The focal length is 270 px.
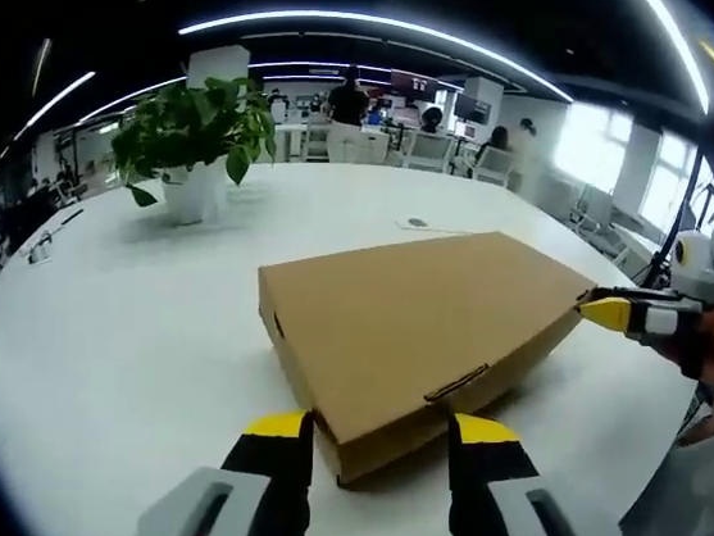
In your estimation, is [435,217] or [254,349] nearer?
[254,349]

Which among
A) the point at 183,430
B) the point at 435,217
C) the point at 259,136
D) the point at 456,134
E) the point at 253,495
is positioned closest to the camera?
the point at 253,495

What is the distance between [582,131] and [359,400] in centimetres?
535.6

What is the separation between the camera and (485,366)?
0.112 metres

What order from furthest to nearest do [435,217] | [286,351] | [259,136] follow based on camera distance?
[435,217], [259,136], [286,351]

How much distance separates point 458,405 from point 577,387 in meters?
0.245

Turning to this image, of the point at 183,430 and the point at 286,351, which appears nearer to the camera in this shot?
the point at 286,351

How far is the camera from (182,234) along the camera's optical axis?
1.448 ft

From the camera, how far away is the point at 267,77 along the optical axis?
461.2 centimetres

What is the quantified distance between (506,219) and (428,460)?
0.700 meters

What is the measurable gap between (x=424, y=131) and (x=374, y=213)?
2.163 metres

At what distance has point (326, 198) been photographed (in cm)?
63.2

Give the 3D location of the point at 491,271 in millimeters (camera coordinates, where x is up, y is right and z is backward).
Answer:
(-1, 105, -194)

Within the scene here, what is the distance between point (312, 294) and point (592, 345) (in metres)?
0.404

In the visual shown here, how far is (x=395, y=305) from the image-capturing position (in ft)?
0.484

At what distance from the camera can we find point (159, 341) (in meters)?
0.234

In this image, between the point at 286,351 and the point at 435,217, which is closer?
the point at 286,351

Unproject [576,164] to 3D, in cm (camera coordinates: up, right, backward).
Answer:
(189.5, 366.0, -324.2)

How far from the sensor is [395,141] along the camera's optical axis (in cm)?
300.8

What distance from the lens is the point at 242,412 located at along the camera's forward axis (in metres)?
0.188

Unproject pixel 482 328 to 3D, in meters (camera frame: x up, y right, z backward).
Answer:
(-0.033, 0.069, -0.135)

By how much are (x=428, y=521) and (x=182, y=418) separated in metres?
0.213

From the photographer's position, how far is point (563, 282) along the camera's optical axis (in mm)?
191
